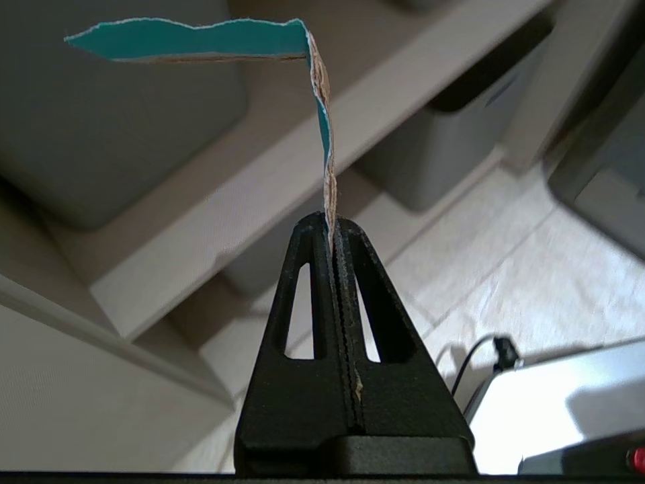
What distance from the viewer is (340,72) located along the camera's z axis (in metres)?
0.506

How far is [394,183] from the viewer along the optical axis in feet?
2.683

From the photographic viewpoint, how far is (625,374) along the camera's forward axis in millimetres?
522

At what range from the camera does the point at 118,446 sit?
1.508ft

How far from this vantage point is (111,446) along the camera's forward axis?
45.1 cm

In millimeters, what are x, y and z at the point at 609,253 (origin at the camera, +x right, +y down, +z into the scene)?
(535, 21, 861)

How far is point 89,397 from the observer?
0.356m

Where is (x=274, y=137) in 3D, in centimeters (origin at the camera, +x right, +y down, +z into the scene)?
(-5.2, -11.2, 47.0)

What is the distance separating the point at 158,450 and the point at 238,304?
28.6cm

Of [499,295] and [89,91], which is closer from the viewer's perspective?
[89,91]

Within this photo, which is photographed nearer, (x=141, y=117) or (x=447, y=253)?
(x=141, y=117)

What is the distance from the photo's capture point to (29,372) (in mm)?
282

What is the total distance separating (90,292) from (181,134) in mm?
172

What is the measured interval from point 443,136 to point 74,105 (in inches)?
19.26

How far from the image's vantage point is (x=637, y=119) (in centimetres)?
67.1

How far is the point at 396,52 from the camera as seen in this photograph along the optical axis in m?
0.516

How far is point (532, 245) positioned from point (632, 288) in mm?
182

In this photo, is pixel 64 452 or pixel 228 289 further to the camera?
pixel 228 289

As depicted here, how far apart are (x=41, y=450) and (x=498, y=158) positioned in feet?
2.917

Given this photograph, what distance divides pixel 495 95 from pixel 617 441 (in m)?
0.469

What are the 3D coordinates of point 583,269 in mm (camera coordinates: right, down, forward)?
(484, 51, 853)
